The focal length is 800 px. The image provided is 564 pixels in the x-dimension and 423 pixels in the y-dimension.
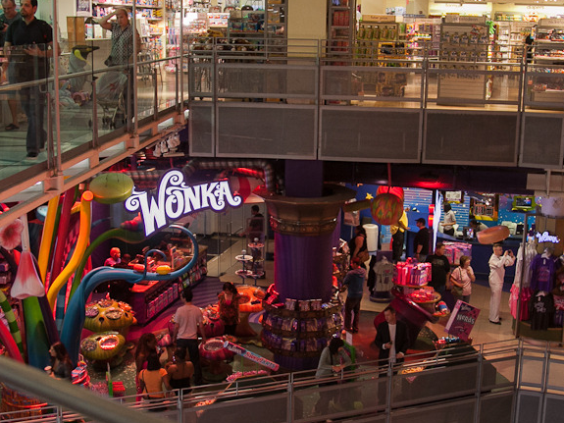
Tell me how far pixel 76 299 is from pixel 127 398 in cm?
298

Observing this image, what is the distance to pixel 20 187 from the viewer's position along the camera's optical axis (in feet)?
22.2

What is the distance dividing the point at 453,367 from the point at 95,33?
11.2 metres

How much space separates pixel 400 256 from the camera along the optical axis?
682 inches

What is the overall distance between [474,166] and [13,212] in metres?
7.42

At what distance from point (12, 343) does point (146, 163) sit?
4.62 meters

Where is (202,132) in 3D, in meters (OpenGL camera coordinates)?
(-1.14, 1.15, -11.67)

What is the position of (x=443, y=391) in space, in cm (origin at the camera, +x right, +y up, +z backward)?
(216, -239, -1068)

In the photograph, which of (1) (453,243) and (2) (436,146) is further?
(1) (453,243)

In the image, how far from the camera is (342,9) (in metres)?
13.1

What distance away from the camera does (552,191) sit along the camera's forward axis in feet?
36.7

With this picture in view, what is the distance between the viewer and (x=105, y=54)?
995 cm

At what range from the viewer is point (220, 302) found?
1401cm

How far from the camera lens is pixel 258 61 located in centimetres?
1185

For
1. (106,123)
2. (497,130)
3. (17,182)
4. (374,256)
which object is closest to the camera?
(17,182)

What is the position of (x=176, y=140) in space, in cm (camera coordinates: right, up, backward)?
(-156, 105, -1201)

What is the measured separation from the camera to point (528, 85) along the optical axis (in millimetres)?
10707

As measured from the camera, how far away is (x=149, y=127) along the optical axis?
10.1 meters

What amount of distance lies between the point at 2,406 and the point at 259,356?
434cm

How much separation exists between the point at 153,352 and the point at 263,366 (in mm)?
2691

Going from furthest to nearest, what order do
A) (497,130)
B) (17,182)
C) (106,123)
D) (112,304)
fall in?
(112,304) > (497,130) > (106,123) > (17,182)

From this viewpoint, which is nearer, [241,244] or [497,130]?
[497,130]

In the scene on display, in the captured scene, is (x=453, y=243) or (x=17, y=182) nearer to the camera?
(x=17, y=182)
